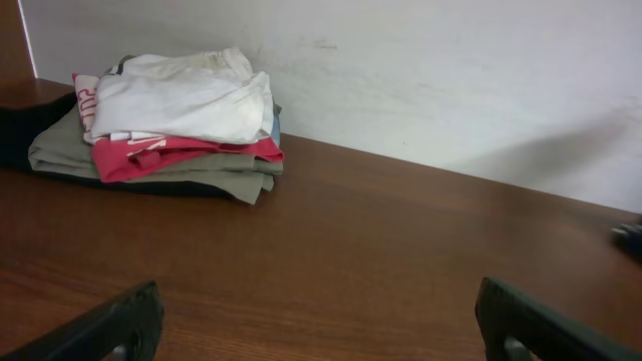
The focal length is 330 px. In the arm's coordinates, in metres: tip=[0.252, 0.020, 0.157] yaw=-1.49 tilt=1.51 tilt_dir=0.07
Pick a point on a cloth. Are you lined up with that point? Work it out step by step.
Cloth: pixel (197, 96)
Spot straight below the gripper: below the picture
Offset right in the picture ≈ -0.143 m
Offset up in the picture ≈ 0.321 m
Picture right, in the arm's axes = (cos(yaw), sin(yaw)) = (cos(-1.49), sin(-1.49)) = (0.081, -0.997)
Picture up, in the arm's axes = (-sin(yaw), cos(yaw)) = (0.997, 0.081)
Move = offset right × picture right + offset up × picture up = -0.143 × (0.081, -0.997) + 0.321 × (0.997, 0.081) = (0.308, 0.169) m
Goal = tip + move = (0.252, 0.020) + (0.308, 0.169) = (0.560, 0.189) m
Length of the move = √(0.308² + 0.169²) = 0.351 m
Lined up (within 0.02 m)? 0.351 ≥ 0.02, so no
